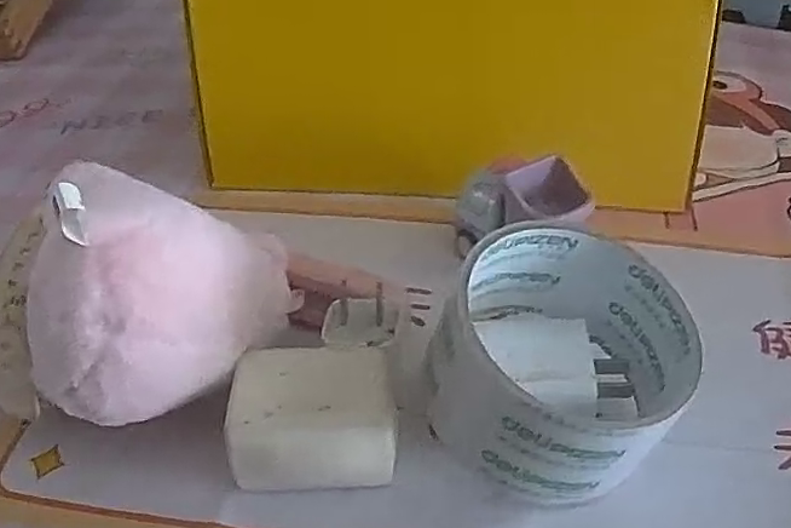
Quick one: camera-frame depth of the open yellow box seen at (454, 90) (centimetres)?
38.7 centimetres.

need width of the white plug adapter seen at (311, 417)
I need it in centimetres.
5.4 centimetres.

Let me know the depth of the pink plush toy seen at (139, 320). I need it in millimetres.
252 millimetres.

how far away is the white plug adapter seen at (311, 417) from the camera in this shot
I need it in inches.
10.8 inches.

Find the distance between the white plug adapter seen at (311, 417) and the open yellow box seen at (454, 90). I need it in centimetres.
18.2 centimetres.

